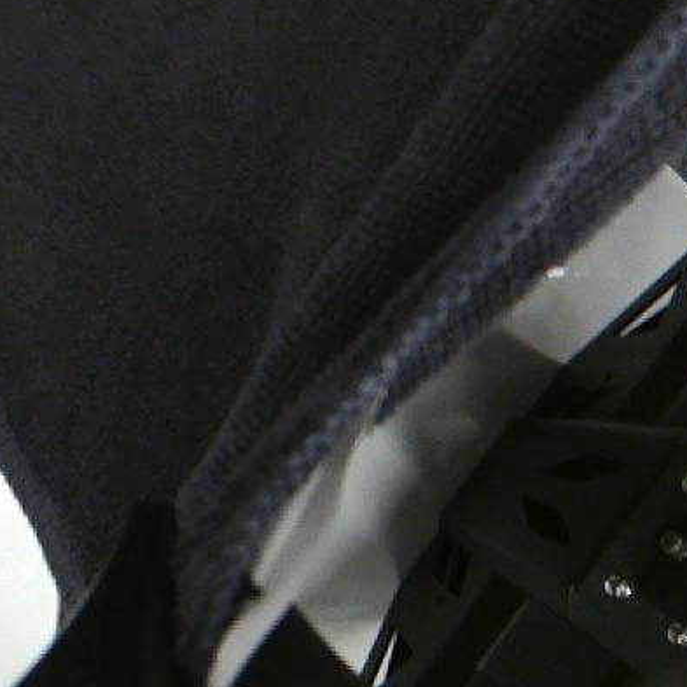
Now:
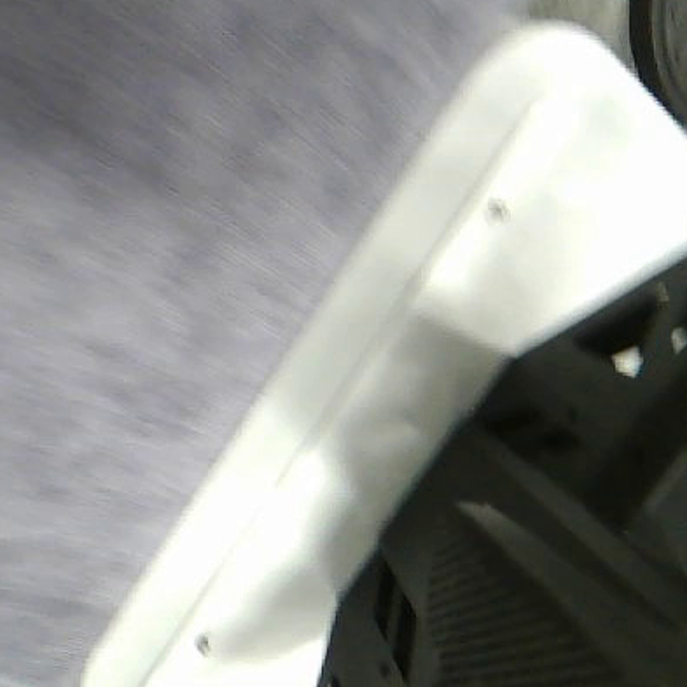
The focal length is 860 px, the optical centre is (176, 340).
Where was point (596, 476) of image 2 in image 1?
[625, 402]
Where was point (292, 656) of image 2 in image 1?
[356, 636]
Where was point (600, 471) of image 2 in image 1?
[627, 398]
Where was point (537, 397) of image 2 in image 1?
[580, 379]
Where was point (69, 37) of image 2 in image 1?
out of view
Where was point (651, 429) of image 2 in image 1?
[668, 357]
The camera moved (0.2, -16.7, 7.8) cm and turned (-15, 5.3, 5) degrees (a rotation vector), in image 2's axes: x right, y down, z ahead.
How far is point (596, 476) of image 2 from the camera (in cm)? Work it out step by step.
Same point in image 1: (625, 402)
Lens distortion: small
Corrected for the turn = (625, 402) rotated by (15, -5.3, -5) degrees = (530, 142)
Disparity in y = 142 - 476 = -334 px
Pixels from centre = 142 - 340 = -198 px
Depth = (focal length × move down - pixels from centre × move ahead) / disparity = (860 × (-16.7) - (-198) × 7.8) / (-334) = (-14362 - (-1544.4)) / (-334) = -12817.6 / (-334) = 38.4 cm
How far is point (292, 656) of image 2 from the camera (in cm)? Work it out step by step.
Same point in image 1: (356, 636)
Lens distortion: small
Corrected for the turn = (356, 636) rotated by (15, -5.3, -5) degrees = (281, 385)
Disparity in y = 385 - 656 = -271 px
Pixels from centre = 385 - 340 = 45 px
Depth = (focal length × move down - pixels from centre × move ahead) / disparity = (860 × (-16.7) - 45 × 7.8) / (-271) = (-14362 - 351) / (-271) = -14713 / (-271) = 54.3 cm
